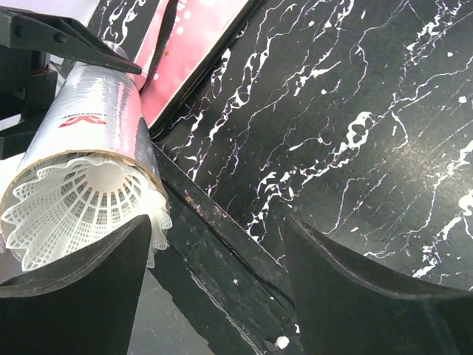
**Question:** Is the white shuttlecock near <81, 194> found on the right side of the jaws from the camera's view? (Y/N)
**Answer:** N.

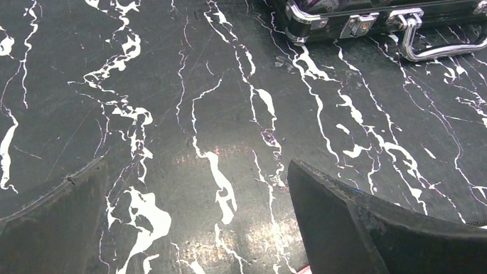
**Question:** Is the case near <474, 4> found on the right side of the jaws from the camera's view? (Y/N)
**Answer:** Y.

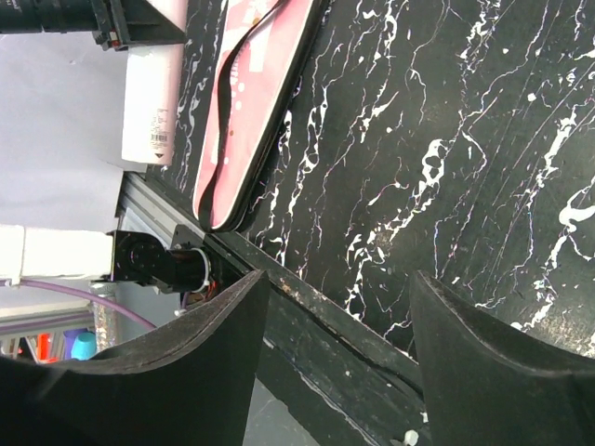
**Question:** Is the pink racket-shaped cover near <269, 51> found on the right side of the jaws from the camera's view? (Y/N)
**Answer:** N.

